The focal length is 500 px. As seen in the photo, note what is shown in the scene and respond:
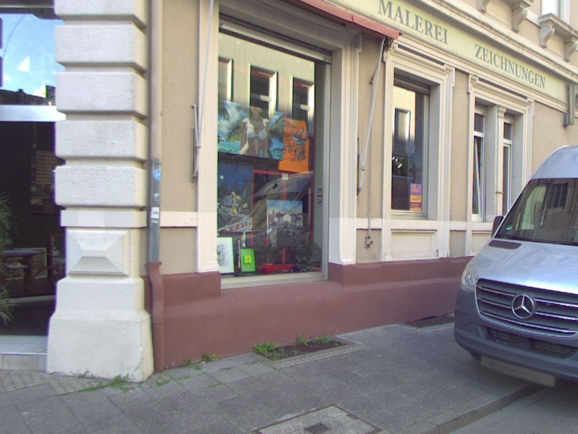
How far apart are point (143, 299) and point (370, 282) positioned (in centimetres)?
315

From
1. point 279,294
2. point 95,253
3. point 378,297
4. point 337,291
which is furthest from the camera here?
point 378,297

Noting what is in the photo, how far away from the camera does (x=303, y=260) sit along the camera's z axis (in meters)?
6.89

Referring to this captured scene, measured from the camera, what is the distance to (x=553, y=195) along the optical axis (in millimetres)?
6142

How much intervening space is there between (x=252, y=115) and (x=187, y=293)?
2.42 m

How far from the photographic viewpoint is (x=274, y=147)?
6643 millimetres

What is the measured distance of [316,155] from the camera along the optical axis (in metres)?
6.88

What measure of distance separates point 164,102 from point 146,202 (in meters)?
0.95

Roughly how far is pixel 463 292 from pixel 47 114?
4476 mm

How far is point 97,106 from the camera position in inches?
187

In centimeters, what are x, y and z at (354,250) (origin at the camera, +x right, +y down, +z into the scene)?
(89, 44, 663)

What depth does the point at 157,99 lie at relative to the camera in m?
4.88

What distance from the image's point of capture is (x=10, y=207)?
612cm

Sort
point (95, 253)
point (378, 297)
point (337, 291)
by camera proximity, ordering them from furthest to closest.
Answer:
point (378, 297)
point (337, 291)
point (95, 253)

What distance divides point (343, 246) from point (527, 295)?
2.79 metres

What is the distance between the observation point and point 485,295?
15.0 ft

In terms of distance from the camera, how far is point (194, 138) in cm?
523

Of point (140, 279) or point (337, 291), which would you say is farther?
point (337, 291)

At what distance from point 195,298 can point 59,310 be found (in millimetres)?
1215

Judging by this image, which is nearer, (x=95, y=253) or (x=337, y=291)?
(x=95, y=253)

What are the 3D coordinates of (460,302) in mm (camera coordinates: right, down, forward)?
(1749, 836, 4887)

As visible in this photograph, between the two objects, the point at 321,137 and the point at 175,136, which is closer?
the point at 175,136

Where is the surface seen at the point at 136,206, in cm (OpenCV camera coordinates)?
(-141, -9, 486)
